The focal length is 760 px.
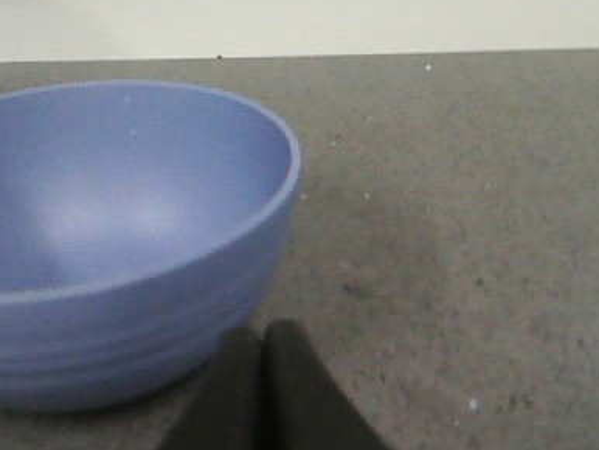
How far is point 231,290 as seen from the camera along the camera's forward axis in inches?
8.27

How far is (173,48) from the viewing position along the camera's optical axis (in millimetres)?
548

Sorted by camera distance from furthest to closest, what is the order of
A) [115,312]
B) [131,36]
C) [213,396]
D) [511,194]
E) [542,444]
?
[131,36]
[511,194]
[542,444]
[115,312]
[213,396]

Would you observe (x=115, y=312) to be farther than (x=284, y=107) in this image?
No

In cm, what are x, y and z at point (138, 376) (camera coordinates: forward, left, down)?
(21.4, 4.5, 4.2)

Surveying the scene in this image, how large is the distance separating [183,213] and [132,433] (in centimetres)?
9.6

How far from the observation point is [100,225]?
0.309m

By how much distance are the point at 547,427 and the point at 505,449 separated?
0.017 m

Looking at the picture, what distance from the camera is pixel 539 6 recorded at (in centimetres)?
54.2

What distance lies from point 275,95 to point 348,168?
101mm

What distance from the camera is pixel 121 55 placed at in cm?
54.9

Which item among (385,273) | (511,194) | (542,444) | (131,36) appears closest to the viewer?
(542,444)

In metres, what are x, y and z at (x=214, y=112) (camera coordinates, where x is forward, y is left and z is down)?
(0.290, 0.033, -0.043)

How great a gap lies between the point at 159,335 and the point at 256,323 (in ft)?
0.272

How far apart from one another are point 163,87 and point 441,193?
0.473ft

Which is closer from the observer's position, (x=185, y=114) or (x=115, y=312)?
(x=115, y=312)

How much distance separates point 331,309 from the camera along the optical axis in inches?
11.40

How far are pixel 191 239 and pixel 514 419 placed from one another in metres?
0.135

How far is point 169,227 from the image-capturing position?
307 mm

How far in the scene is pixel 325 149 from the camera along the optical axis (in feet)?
1.340

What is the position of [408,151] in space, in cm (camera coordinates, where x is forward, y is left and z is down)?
(40.6, -5.8, -3.9)

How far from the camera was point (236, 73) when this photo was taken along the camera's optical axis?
502mm

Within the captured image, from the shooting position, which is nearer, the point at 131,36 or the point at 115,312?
the point at 115,312
